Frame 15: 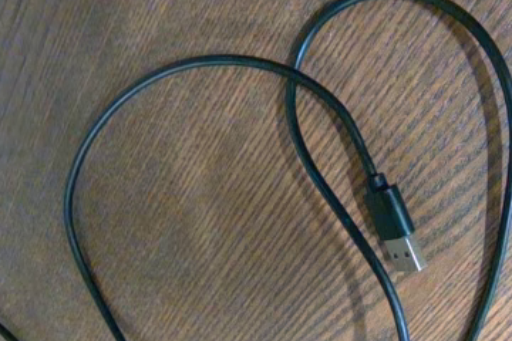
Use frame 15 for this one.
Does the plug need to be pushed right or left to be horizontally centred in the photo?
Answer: left
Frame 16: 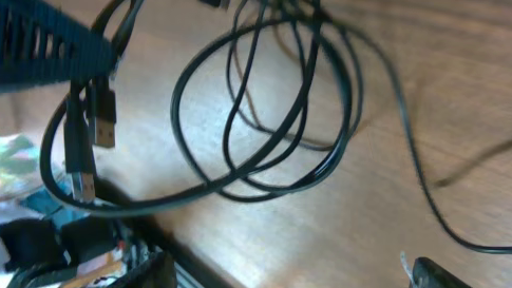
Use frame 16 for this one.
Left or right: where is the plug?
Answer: left
